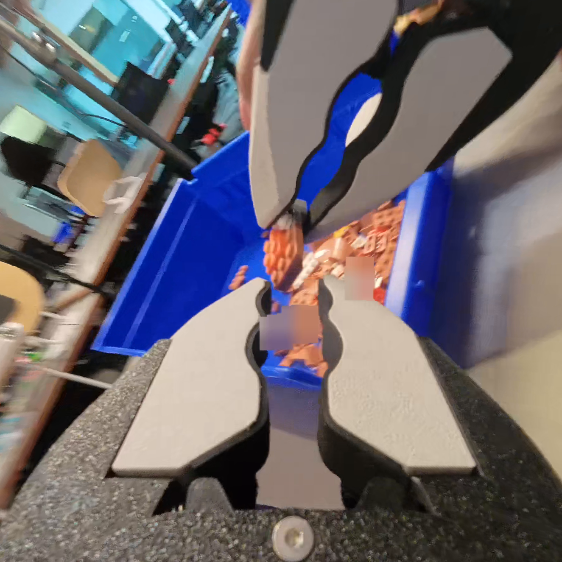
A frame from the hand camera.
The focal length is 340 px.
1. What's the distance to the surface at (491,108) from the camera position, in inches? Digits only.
4.5
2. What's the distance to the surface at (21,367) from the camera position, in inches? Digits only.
76.6
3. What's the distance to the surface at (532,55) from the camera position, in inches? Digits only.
4.2
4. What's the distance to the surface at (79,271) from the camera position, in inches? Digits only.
72.9
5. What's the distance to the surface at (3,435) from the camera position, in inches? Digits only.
58.3
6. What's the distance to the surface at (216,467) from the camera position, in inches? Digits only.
2.5
